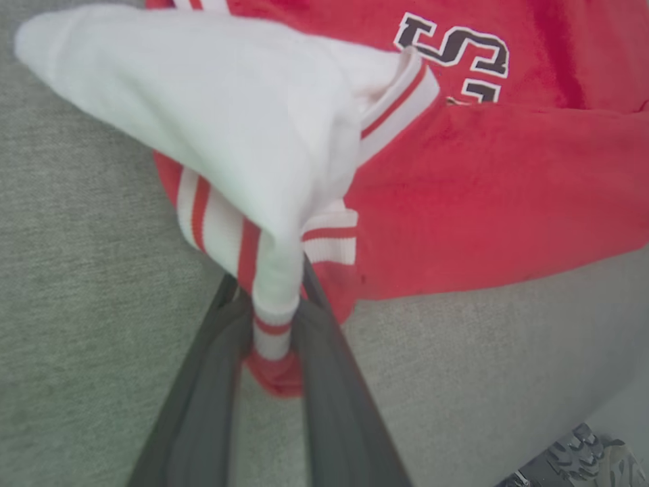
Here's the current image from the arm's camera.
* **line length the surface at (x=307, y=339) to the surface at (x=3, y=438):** 4.1 inches.
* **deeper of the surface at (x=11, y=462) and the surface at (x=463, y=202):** The surface at (x=463, y=202).
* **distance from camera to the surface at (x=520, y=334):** 7.5 inches.
